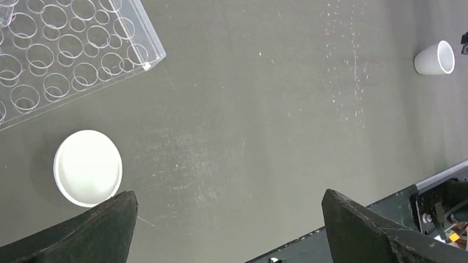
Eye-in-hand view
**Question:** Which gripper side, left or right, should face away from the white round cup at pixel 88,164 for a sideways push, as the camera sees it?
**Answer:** right

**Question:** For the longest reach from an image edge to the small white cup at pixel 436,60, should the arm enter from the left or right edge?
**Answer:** left

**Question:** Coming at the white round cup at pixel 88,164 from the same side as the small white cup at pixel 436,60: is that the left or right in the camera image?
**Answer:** right

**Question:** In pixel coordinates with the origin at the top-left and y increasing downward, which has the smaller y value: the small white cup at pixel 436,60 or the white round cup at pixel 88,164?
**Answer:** the small white cup

